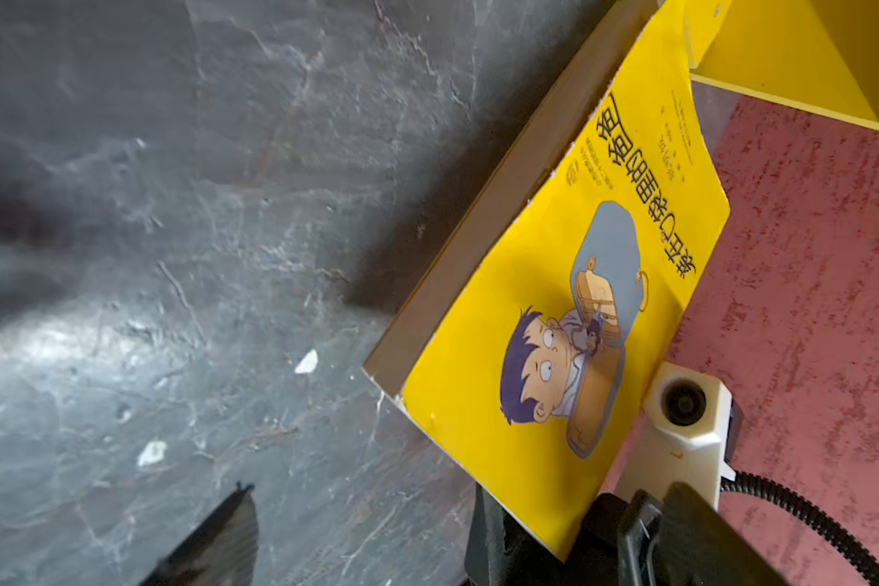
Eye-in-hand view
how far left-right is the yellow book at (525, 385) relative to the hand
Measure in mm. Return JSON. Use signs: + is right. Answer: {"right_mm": 26}
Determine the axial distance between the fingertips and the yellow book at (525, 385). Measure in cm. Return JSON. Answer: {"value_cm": 8}
